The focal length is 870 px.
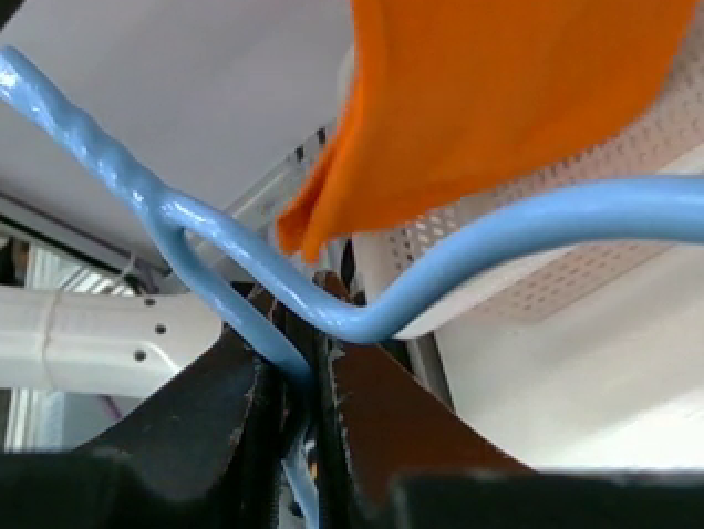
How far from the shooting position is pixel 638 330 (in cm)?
51.0

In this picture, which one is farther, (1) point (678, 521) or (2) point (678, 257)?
(2) point (678, 257)

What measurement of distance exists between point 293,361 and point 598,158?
0.499 metres

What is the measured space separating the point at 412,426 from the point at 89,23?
2.242ft

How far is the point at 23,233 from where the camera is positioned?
84.4 cm

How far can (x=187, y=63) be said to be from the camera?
74.2cm

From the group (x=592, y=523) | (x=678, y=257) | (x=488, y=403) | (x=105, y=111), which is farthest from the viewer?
(x=105, y=111)

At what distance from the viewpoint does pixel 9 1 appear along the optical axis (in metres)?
0.293

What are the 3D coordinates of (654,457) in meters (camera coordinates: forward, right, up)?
(0.476, 0.159, -0.100)

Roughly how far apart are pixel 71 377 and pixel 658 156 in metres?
0.378

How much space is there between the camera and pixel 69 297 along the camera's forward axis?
52.0 cm

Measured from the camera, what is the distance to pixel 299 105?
0.800 metres

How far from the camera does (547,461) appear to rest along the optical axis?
20.53 inches

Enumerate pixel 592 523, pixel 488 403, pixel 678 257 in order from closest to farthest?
pixel 592 523 < pixel 678 257 < pixel 488 403

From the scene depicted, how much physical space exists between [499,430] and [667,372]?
0.371 feet

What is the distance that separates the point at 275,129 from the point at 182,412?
2.444 ft

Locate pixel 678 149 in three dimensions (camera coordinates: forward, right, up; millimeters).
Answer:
(528, 198, 70)

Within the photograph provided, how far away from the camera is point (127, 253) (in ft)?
3.034

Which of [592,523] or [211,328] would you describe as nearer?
[592,523]

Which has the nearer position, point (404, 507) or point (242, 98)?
point (404, 507)

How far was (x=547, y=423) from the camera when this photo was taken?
0.531m

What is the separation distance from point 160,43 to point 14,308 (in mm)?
305

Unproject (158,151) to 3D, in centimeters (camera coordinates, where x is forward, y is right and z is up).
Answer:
(81.6, -18.5, 10.8)
